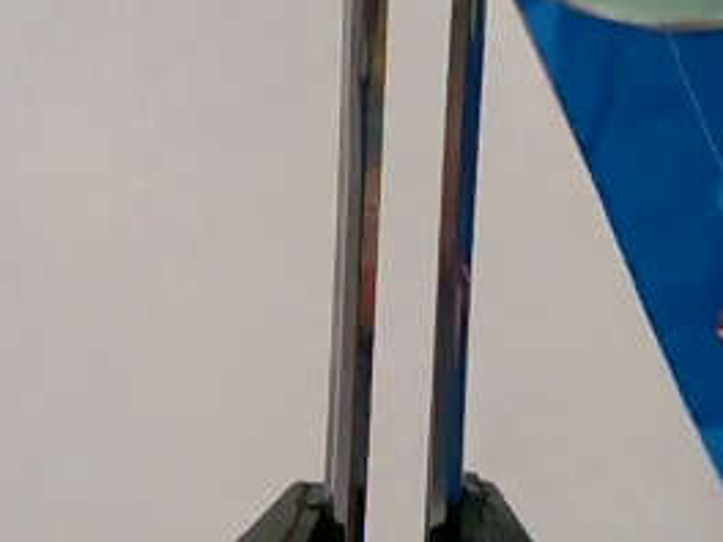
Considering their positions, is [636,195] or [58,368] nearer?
[636,195]

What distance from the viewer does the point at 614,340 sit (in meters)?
0.377

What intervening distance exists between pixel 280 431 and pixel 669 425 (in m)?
0.181

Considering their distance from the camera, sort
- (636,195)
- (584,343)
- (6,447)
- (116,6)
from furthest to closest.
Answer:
(6,447) > (116,6) > (584,343) > (636,195)

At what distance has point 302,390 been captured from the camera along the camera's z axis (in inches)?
18.33

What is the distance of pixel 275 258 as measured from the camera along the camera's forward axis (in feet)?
1.488

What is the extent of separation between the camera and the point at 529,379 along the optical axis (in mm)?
401

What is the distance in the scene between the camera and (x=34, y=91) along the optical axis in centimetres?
50.5

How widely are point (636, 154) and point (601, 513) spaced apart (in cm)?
13.9

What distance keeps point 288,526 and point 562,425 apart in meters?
0.291

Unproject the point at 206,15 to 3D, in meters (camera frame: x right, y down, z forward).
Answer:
(-0.060, -0.099, 0.439)

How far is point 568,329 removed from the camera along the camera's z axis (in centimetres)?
38.7

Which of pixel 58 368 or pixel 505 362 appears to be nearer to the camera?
pixel 505 362

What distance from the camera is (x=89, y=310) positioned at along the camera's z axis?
1.727 feet

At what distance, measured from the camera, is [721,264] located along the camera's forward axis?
347 mm

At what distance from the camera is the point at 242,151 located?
0.448m

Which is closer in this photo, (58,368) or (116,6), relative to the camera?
(116,6)

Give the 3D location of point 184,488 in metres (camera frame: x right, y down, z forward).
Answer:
(-0.086, 0.107, 0.526)

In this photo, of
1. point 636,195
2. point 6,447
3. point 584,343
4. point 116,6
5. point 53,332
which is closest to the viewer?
point 636,195

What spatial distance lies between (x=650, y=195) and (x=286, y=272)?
16.3 cm

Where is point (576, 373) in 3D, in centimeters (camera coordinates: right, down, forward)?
(7.9, 3.8, 39.0)

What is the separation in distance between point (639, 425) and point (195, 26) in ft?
0.767

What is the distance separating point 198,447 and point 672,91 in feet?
0.927
